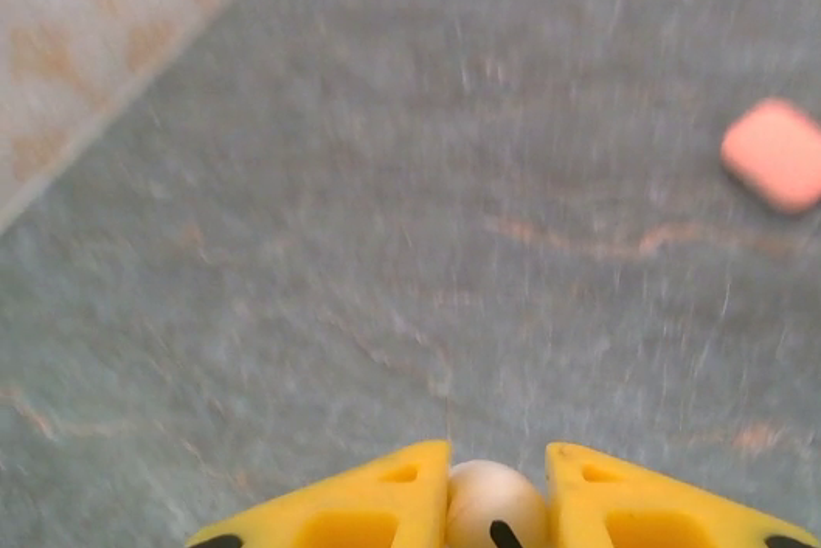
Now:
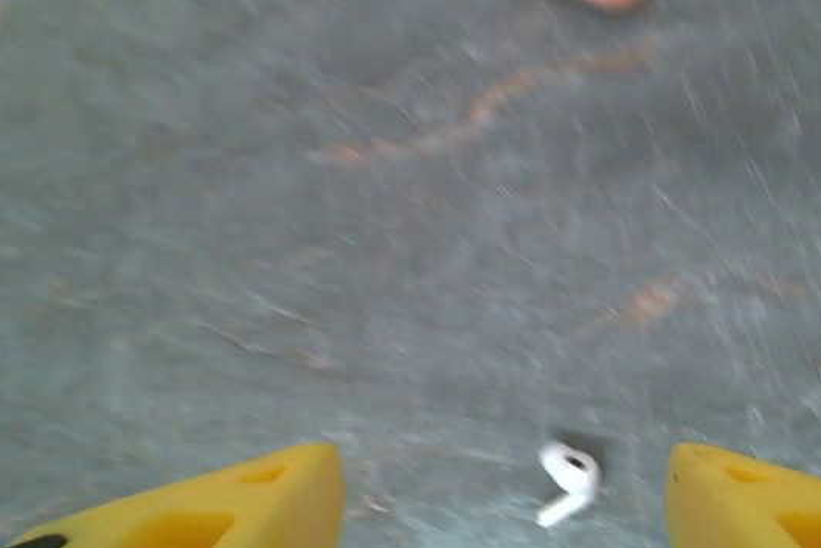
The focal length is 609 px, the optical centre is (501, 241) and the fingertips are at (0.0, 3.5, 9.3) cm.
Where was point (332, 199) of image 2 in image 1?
[496, 262]
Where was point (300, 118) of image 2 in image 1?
[485, 188]
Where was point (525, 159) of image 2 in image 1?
[676, 291]
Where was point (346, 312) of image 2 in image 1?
[478, 357]
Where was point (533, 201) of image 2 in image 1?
[674, 326]
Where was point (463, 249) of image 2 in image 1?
[602, 342]
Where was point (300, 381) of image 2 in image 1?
[414, 399]
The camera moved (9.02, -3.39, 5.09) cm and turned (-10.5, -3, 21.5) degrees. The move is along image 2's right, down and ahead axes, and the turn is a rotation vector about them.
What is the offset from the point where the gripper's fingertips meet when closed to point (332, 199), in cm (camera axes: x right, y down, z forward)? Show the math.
Same point in image 1: (496, 262)
Lens distortion: small
With the camera's turn undone = (496, 262) rotated by (10.5, 3, -21.5) degrees = (515, 147)
Disparity in x = 515 - 332 = 183 px
Pixels from centre = 515 - 501 = 14 px
Depth = (focal length * move right - pixels from centre * move ahead) / disparity = (609 * 9.02 - 14 * 5.09) / 183 = (5493.18 - 71.26) / 183 = 5421.92 / 183 = 29.6 cm
Right of the camera = (x - centre x) * depth / focal length = (332 - 501) * 29.6 / 609 = -8.2 cm
Down from the camera = (y - centre y) * depth / focal length = (199 - 241) * 29.6 / 609 = -2.0 cm
Offset = (right, down, depth) - fingertips = (-8.2, -2.0, 29.6) - (0.0, 3.5, 9.3) = (-8.2, -5.5, 20.3) cm
Between the fingers? no
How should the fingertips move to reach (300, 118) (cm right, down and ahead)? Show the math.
Same point in image 1: (485, 188)
Lens distortion: small
With the camera's turn undone = (485, 188) rotated by (10.5, 3, -21.5) degrees = (476, 79)
Disparity in x = 476 - 300 = 176 px
Pixels from centre = 476 - 501 = -25 px
Depth = (focal length * move right - pixels from centre * move ahead) / disparity = (609 * 9.02 - (-25) * 5.09) / 176 = (5493.18 - (-127.25)) / 176 = 5620.43 / 176 = 31.9 cm
Right of the camera = (x - centre x) * depth / focal length = (300 - 501) * 31.9 / 609 = -10.5 cm
Down from the camera = (y - centre y) * depth / focal length = (118 - 241) * 31.9 / 609 = -6.4 cm
Offset = (right, down, depth) - fingertips = (-10.5, -6.4, 31.9) - (0.0, 3.5, 9.3) = (-10.5, -9.9, 22.6) cm
Between the fingers? no
